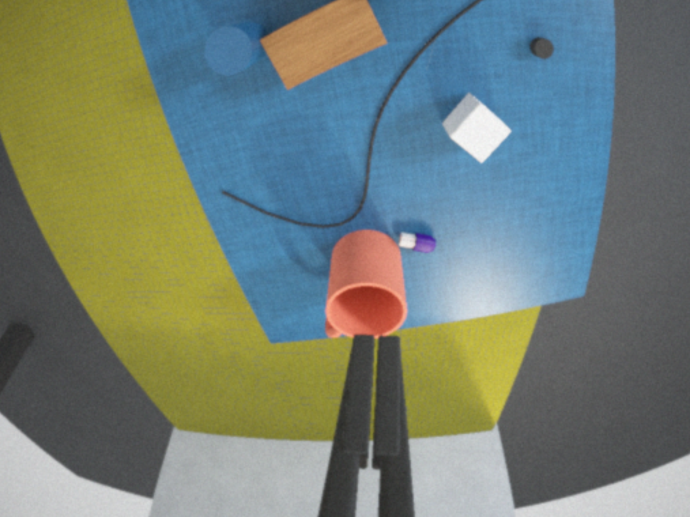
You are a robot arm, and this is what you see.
Which of the surface at (173, 449) and the cap at pixel (542, 48) is the camera farther from?

The surface at (173, 449).

At what distance from the camera does the plug at pixel (418, 242) appear in centimeters?

~37.7 cm.

Determine whether the surface at (415, 457) or the block at pixel (324, 40) is closer to the camera.

The block at pixel (324, 40).

How far away from the viewer does the surface at (470, 208) sit in centimeters?

~36.6 cm.

Next: the cube at pixel (475, 128) or the mug at pixel (365, 304), which is closer to the camera?

The cube.

What depth would a depth sensor at the camera report for the surface at (154, 102) in centimeters?

~31.0 cm.

Report the depth value at the cylinder at pixel (234, 48). Use centimeters.

~23.2 cm.

What is the true 3D distance from the cap at pixel (542, 48) to the mug at pixel (365, 304) in centimeters?

~30.4 cm.

